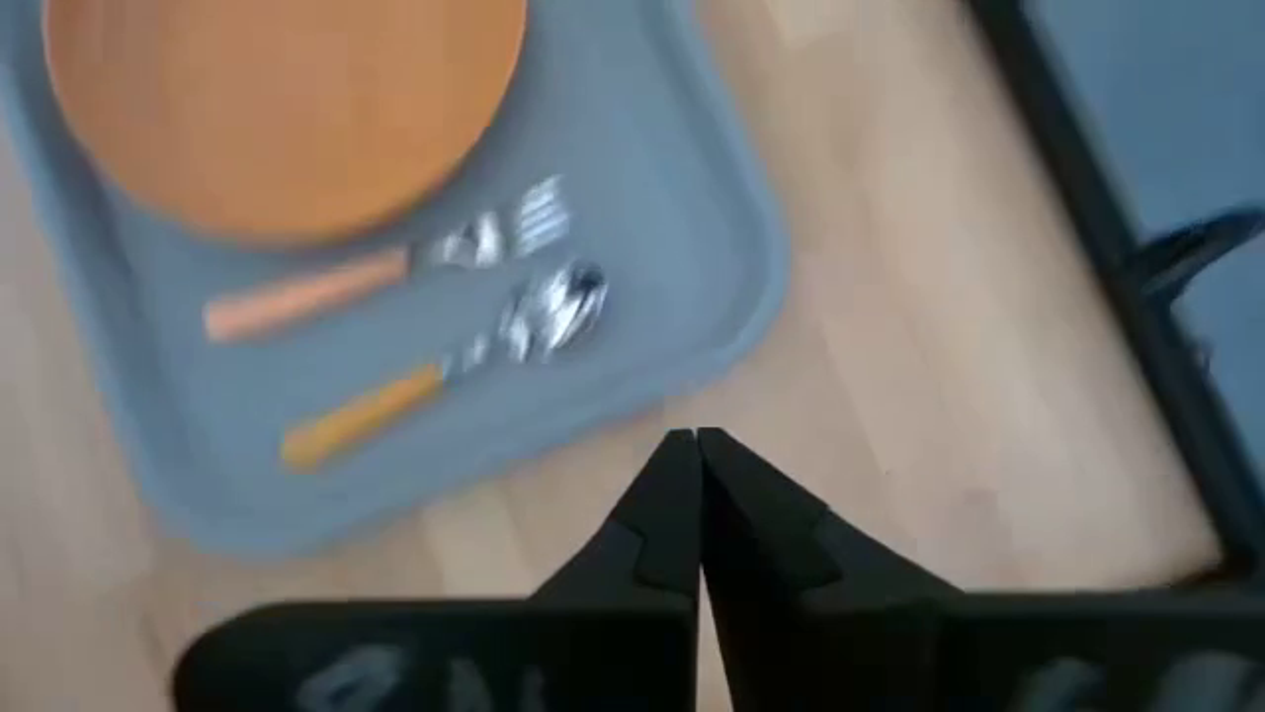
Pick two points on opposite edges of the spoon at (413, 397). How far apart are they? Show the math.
Physical span ≈ 19.2 cm
Opposite edges: (296, 469), (605, 281)
Span in the image = √((605 - 296)² + (469 - 281)²) = 362 px
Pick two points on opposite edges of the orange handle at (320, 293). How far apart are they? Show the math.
Physical span ≈ 11.6 cm
Opposite edges: (206, 326), (408, 268)
Span in the image = √((408 - 206)² + (326 - 268)²) = 210 px
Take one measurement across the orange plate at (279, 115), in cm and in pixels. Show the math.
Physical span ≈ 21.3 cm
Opposite edges: (70, 123), (489, 123)
Span in the image = 489 - 70 = 419 px
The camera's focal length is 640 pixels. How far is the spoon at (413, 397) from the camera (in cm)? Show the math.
Distance = focal length · physical span / span in the image = 640 · 19.2 / 362 = 33.9 cm
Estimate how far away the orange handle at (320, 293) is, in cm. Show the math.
Distance = focal length · physical span / span in the image = 640 · 11.6 / 210 = 35.4 cm
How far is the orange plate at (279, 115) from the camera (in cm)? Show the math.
Distance = focal length · physical span / span in the image = 640 · 21.3 / 419 = 32.5 cm
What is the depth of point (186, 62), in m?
0.35
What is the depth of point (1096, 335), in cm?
33.9
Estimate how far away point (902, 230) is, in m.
0.35
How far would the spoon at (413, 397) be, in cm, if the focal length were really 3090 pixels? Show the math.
Distance = focal length · physical span / span in the image = 3090 · 19.2 / 362 = 163.9 cm
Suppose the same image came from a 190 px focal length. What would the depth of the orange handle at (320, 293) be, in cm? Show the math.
Distance = focal length · physical span / span in the image = 190 · 11.6 / 210 = 10.5 cm
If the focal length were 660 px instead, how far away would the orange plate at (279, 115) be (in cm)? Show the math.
Distance = focal length · physical span / span in the image = 660 · 21.3 / 419 = 33.6 cm
